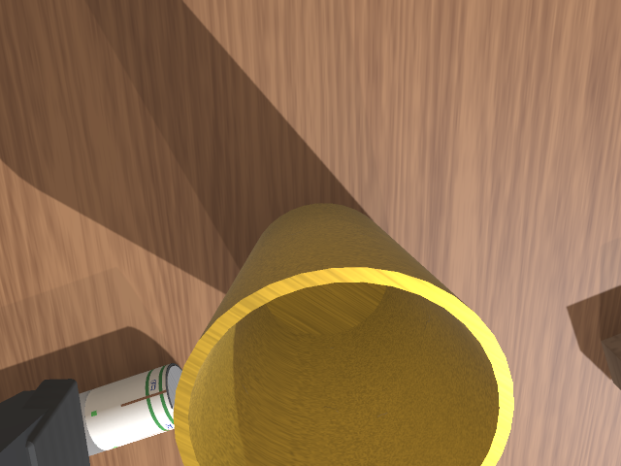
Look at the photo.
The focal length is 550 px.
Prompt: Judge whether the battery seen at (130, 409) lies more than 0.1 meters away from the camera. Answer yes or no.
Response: Yes.

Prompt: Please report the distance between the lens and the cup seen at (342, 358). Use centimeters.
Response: 17.5 centimeters.

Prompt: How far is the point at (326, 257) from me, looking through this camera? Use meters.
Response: 0.108 meters.

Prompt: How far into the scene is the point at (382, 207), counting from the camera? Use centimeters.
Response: 17.7 centimeters.

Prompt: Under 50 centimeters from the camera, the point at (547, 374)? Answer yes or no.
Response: Yes.

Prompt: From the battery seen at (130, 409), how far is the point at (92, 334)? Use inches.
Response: 1.2 inches.

